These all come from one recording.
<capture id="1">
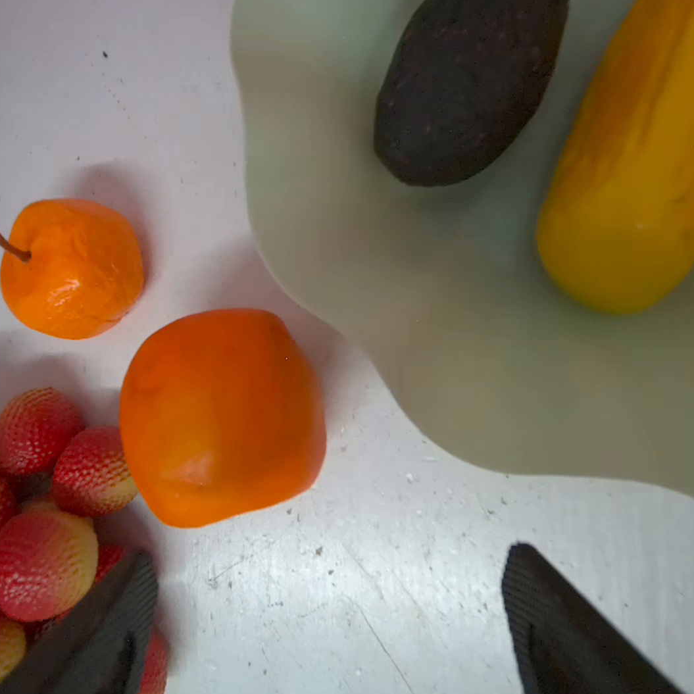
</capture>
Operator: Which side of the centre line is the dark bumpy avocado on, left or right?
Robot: right
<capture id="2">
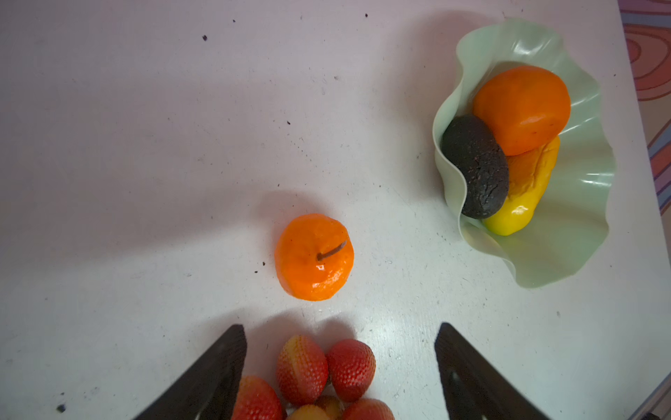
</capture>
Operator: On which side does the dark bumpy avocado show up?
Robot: right
